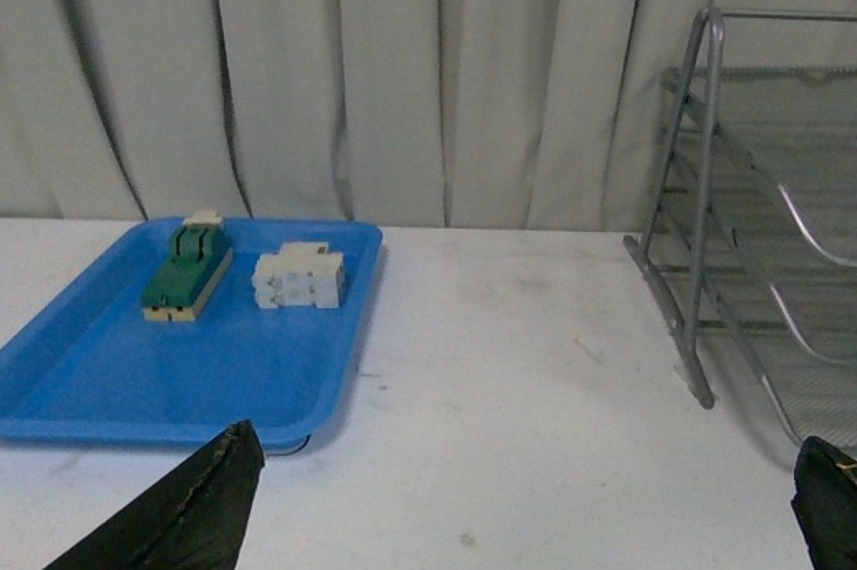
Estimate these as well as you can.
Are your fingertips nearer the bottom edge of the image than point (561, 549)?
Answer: No.
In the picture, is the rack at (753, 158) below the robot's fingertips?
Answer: No.
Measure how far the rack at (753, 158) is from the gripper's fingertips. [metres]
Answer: 0.383 meters.
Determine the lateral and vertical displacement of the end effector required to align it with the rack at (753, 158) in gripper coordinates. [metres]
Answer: 0.181 meters right and 0.068 meters down.
